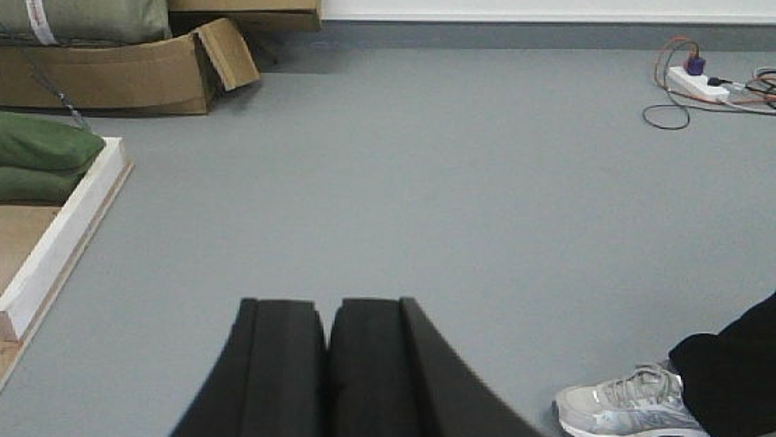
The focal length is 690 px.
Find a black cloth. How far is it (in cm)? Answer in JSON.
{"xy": [727, 369], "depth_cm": 103.5}
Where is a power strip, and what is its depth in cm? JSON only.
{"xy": [687, 83], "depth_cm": 221.7}
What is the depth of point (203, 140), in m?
2.009
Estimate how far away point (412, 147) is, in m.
1.948
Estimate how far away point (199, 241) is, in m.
1.602
